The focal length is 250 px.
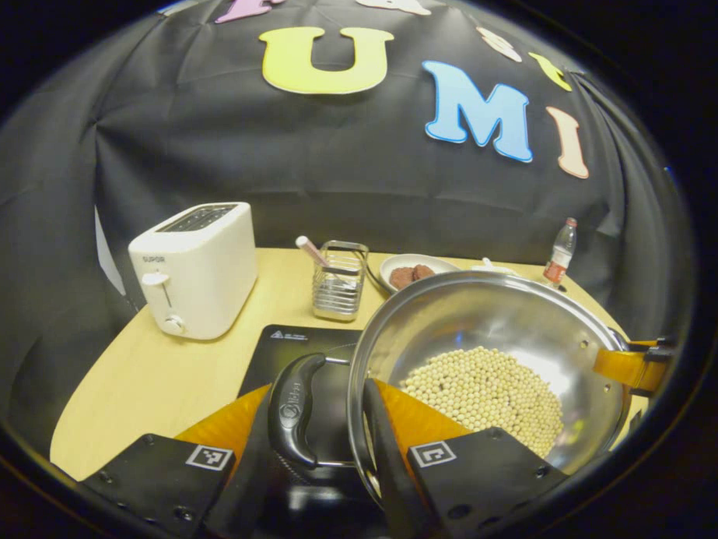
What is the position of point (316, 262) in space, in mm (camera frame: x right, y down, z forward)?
(-61, -11, 358)

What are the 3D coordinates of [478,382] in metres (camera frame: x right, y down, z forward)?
(0.123, 0.121, 0.201)

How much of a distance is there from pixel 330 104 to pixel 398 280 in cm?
49.7

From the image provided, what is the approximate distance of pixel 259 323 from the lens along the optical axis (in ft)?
1.209

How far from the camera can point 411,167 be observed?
0.586 m

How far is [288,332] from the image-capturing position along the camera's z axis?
0.956 ft

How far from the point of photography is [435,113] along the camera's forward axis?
0.517 m

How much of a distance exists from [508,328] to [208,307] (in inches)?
14.68

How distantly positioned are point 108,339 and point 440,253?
101.7cm

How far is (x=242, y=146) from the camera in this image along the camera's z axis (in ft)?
1.604

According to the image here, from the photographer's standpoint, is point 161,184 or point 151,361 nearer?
point 151,361

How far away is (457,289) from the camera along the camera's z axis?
0.235 metres

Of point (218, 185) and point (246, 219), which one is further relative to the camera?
point (218, 185)

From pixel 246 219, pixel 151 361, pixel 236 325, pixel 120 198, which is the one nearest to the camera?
pixel 151 361

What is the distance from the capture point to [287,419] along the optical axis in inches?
3.50

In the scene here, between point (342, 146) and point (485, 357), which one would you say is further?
point (342, 146)

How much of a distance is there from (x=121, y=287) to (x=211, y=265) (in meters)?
0.703

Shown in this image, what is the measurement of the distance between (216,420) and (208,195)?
2.072 ft

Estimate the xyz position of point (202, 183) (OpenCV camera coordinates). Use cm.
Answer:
(-38.9, -25.9, 51.1)

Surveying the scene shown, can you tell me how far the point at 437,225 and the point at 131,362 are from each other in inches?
30.08

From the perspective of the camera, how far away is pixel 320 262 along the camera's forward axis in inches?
14.08

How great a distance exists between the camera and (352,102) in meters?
0.482

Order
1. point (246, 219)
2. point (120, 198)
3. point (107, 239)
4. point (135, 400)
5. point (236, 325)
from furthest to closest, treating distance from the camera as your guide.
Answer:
point (107, 239) → point (120, 198) → point (246, 219) → point (236, 325) → point (135, 400)
